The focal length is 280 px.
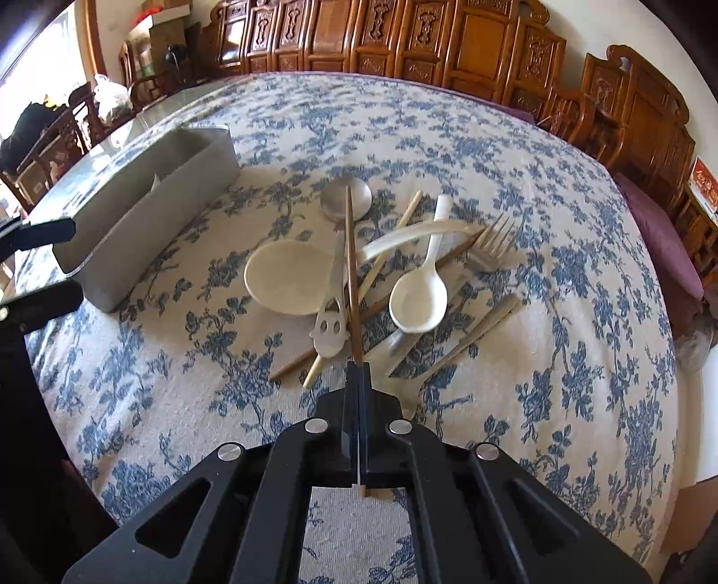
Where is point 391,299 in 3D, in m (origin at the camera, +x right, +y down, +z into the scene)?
(0.019, -0.002, 0.149)

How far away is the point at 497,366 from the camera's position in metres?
0.153

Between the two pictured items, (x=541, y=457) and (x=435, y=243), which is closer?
(x=541, y=457)

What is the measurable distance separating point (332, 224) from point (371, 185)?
0.211 ft

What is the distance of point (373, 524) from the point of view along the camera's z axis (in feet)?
0.348

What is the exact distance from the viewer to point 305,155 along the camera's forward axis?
0.274 metres

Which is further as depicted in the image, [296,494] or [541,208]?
[541,208]

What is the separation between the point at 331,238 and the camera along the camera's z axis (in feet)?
0.666

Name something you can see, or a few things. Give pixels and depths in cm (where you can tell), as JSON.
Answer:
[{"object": "brown chopstick", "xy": [351, 270]}, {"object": "metal fork", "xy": [492, 249], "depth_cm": 20.3}, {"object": "round cream spoon", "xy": [287, 276], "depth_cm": 16.3}, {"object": "metal spoon", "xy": [334, 199], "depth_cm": 22.6}, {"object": "white soup spoon", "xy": [418, 297], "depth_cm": 16.2}]

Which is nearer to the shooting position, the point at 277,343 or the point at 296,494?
the point at 296,494

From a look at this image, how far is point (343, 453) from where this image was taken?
7.3 centimetres

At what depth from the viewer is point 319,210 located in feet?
0.726

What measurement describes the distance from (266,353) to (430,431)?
0.109 meters

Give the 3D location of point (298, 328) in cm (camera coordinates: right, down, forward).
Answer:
(-3.5, 1.5, 16.4)

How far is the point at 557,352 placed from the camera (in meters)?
0.156

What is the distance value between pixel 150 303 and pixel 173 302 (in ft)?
0.080

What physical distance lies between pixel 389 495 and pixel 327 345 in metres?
0.087

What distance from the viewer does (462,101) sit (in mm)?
442
